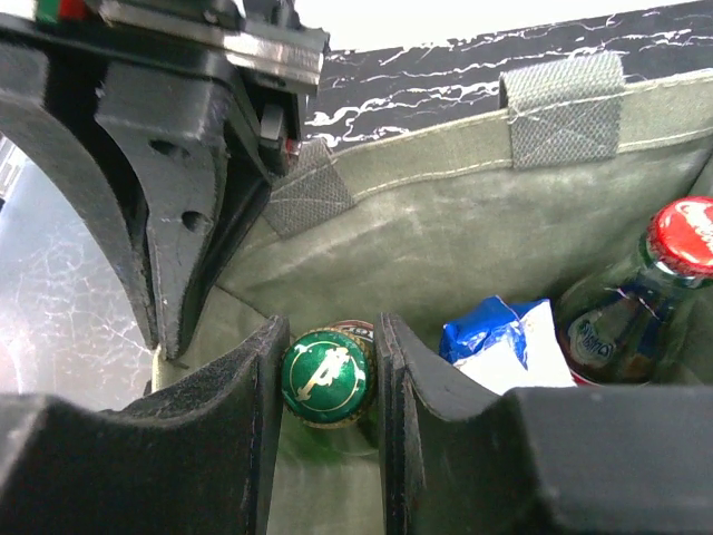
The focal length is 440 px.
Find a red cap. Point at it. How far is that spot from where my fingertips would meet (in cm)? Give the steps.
Where the fingertips would meet: at (333, 321), depth ≈ 14.9 cm
Red cap: at (682, 229), depth ≈ 14.0 cm
Forward = object depth - fingertip depth = 14.0 - 14.9 = -0.9 cm
Right of the fingertips ≈ 11.3 cm
Down from the fingertips ≈ -3.1 cm
Distance = sqrt(forward^2 + right^2 + down^2) = sqrt((-0.9)^2 + 11.3^2 + (-3.1)^2) = 11.8 cm
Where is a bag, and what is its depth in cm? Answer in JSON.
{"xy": [510, 201], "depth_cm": 18.5}
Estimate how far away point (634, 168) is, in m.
0.168
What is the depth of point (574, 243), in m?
0.217
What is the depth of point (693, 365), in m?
0.227
